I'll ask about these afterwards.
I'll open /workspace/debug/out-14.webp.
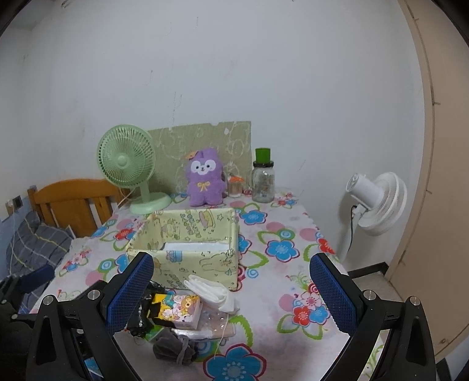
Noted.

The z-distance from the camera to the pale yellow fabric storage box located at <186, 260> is 27.7 cm.
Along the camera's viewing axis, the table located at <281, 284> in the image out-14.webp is 31.6 cm out.
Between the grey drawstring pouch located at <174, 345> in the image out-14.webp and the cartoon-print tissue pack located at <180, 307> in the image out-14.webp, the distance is 5.8 cm.
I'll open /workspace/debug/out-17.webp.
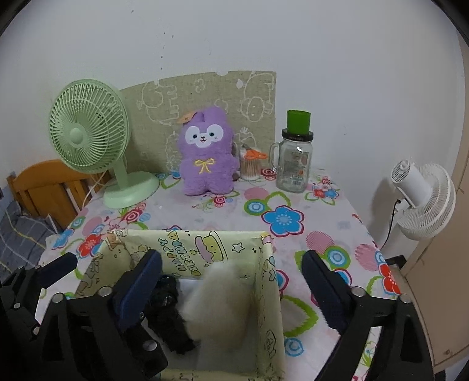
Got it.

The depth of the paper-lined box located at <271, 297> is 13.2 cm.
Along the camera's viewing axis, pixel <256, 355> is 14.3 cm out.
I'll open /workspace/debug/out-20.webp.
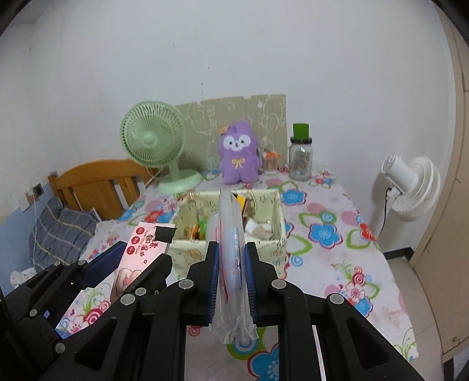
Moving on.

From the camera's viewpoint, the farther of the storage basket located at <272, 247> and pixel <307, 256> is pixel <307, 256>.
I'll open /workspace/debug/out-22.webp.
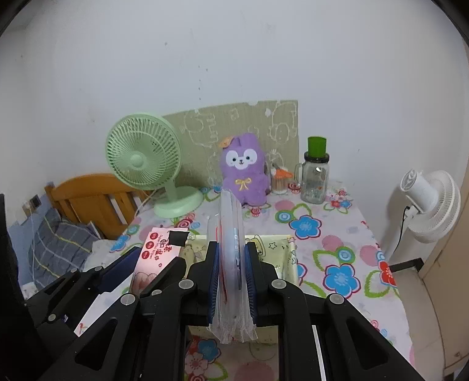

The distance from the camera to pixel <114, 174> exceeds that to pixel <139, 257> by 31.0 cm.
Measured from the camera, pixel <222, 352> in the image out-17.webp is 15.1 cm away.
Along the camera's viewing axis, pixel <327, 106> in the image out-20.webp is 59.8 cm out.
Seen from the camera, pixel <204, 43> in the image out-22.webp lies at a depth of 44.4 cm.
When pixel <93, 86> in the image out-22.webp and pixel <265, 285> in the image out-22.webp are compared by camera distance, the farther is pixel <93, 86> in the image out-22.webp.
